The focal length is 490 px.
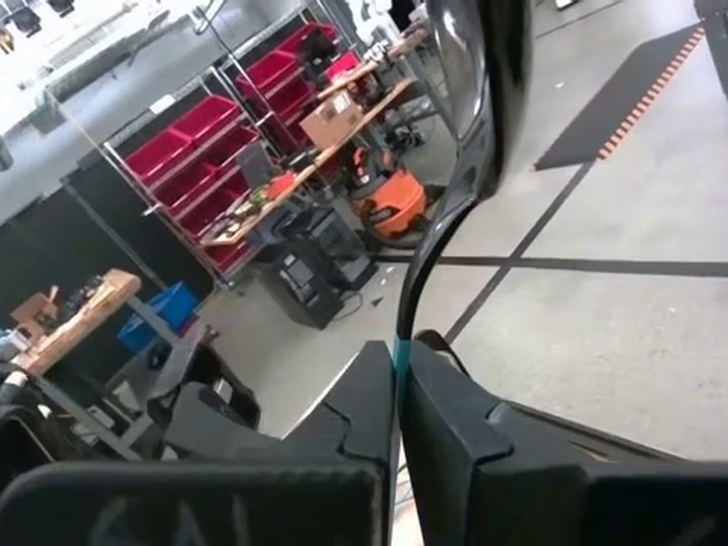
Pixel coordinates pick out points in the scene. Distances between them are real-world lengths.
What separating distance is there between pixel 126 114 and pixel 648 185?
4089 millimetres

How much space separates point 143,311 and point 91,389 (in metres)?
0.94

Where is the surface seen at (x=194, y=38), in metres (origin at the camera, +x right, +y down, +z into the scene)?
(-1.611, -2.230, 4.561)

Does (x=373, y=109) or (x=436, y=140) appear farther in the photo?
(x=436, y=140)

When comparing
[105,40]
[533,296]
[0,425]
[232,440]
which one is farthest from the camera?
[105,40]

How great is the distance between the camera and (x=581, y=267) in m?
2.09

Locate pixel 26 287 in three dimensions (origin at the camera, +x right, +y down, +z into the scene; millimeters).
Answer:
(-2598, 110, 3617)

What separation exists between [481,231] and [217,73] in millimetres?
3011

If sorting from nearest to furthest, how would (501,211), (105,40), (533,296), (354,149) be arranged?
(533,296) → (501,211) → (354,149) → (105,40)

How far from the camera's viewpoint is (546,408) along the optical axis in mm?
1635

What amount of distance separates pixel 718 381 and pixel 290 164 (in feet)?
8.48

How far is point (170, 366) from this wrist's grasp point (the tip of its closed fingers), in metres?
0.13

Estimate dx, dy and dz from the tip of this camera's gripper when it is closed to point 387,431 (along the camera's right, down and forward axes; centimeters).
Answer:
(-0.3, 0.3, -4.3)

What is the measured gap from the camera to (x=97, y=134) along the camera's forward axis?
4.16 m

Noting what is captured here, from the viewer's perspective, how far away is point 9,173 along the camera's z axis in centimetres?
376.3

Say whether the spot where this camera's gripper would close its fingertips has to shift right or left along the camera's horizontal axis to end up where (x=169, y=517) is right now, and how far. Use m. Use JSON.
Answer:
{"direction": "left", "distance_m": 0.020}

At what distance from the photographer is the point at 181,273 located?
4134 mm

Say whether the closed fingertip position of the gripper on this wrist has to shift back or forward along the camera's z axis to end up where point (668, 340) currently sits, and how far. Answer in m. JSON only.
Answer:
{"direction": "forward", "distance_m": 1.468}

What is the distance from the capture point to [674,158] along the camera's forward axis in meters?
2.30

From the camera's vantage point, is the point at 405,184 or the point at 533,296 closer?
the point at 533,296

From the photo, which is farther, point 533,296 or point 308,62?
point 308,62

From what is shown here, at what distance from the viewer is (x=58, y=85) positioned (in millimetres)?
4024

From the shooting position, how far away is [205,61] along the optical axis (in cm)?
457.5

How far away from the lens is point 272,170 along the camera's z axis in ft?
11.23

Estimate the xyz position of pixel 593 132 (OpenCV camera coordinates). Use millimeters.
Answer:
(1364, -835, 2950)

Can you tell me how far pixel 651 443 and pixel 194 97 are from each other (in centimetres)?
431.0

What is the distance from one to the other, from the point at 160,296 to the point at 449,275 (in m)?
2.27
